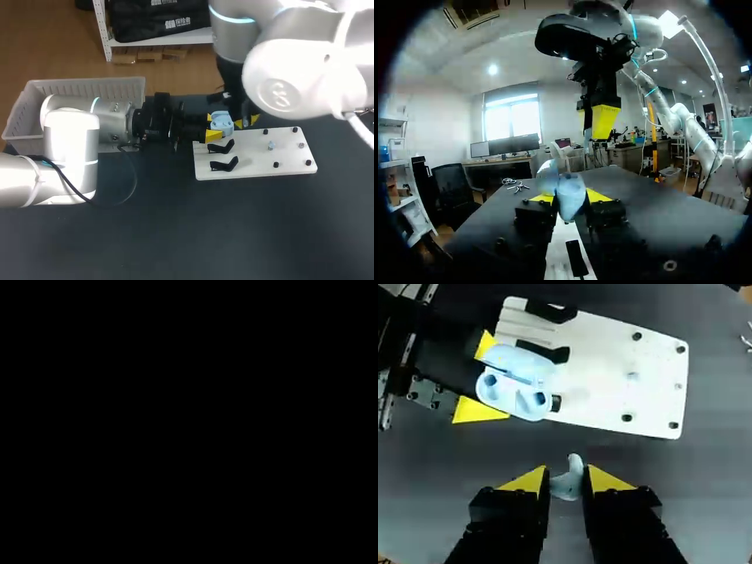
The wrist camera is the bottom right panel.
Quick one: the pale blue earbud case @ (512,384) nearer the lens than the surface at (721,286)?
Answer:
yes
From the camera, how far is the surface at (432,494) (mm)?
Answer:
295 mm
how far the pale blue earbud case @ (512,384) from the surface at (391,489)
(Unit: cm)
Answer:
30.9 cm
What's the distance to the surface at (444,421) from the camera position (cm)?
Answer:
29.3 cm
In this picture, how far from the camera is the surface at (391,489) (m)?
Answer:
0.284 m
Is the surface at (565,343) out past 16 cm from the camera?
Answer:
yes
